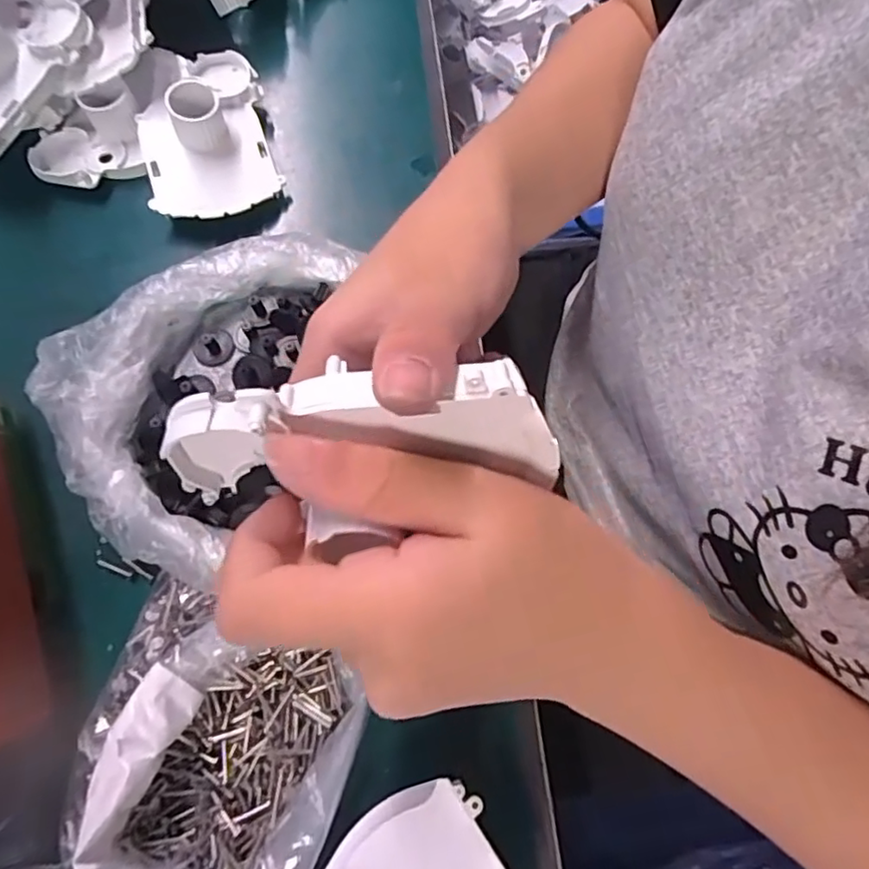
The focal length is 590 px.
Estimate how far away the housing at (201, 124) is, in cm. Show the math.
Edge pixels: (213, 53), (213, 220)
Real size ≈ 9.4 cm
Size in pixels = 220 - 53 = 167 px
Depth = focal length · real size / size in pixels = 590 · 9.4 / 167 = 33.2 cm
